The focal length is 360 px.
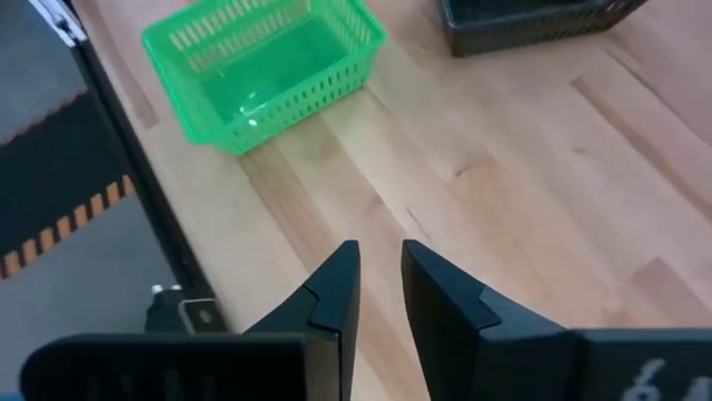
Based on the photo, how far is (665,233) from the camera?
25.0 centimetres

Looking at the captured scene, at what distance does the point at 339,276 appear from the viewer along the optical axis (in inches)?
3.15

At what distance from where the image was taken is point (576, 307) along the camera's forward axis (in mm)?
243

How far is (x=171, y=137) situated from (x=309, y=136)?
0.400 feet

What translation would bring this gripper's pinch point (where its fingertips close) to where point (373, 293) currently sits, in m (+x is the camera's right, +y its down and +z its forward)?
(0.003, 0.047, 0.149)

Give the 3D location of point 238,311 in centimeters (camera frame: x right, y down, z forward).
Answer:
(-8.4, 8.0, 26.4)

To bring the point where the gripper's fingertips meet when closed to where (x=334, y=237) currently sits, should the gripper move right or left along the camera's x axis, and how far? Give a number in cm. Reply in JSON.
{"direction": "left", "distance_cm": 2.5}

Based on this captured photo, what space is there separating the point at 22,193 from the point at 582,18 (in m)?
1.685

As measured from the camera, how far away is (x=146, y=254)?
1163 millimetres

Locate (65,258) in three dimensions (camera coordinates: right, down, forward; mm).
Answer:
(-952, 191, 1190)

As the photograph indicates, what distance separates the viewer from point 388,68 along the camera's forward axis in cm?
30.9

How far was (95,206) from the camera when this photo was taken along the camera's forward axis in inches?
48.52

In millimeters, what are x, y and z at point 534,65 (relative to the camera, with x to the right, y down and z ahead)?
(148, -111, 296)

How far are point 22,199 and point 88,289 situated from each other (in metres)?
0.447

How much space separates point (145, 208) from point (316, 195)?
0.141m

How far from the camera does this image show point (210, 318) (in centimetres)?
23.7

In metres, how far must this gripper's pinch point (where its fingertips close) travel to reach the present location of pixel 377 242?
0.160

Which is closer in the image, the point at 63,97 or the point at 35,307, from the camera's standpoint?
the point at 35,307

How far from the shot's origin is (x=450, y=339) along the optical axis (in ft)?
0.238

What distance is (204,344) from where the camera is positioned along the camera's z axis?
0.034 metres

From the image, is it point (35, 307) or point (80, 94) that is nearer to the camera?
point (35, 307)

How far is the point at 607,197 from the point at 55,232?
1.539 m

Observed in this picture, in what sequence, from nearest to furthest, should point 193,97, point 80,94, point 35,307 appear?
point 193,97 < point 35,307 < point 80,94

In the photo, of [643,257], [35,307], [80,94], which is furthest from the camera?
[80,94]

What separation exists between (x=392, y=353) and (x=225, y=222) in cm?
15.8

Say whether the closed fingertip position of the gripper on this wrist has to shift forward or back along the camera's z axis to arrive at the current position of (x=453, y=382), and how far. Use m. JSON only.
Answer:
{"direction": "back", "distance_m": 0.038}

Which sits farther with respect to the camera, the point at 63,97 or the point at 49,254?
the point at 63,97
